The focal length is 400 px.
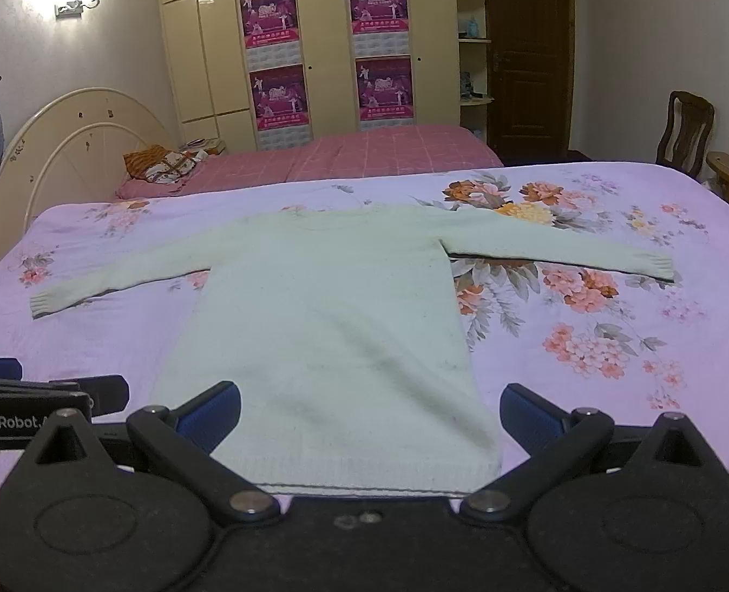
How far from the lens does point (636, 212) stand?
738 mm

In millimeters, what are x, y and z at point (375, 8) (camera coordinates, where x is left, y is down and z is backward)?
(-61, -1938, -2212)

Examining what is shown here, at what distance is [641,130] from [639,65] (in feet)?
1.65

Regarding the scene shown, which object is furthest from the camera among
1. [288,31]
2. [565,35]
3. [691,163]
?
[565,35]

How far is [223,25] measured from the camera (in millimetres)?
2203

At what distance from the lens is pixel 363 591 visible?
40 millimetres

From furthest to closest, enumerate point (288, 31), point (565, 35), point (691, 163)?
point (565, 35)
point (288, 31)
point (691, 163)

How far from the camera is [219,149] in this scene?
8.898 feet

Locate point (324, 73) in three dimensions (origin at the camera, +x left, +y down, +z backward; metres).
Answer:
(0.282, -1.541, -2.486)

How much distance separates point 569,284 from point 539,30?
10.767 ft

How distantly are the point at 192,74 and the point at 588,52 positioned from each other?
323.0cm

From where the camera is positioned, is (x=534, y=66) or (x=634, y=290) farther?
(x=534, y=66)

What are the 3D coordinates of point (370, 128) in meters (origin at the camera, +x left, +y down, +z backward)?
(-0.039, -1.215, -2.748)

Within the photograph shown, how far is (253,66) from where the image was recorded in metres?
2.41

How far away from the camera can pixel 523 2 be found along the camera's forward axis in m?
2.51

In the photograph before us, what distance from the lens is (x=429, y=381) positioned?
0.45 meters

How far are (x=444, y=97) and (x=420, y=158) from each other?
1.11 meters

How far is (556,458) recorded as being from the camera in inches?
2.72

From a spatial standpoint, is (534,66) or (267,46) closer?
(267,46)

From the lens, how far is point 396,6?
2.21 meters

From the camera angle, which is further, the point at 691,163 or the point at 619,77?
the point at 619,77

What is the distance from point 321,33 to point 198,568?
2916 mm

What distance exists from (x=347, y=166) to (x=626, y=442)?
196.8 centimetres
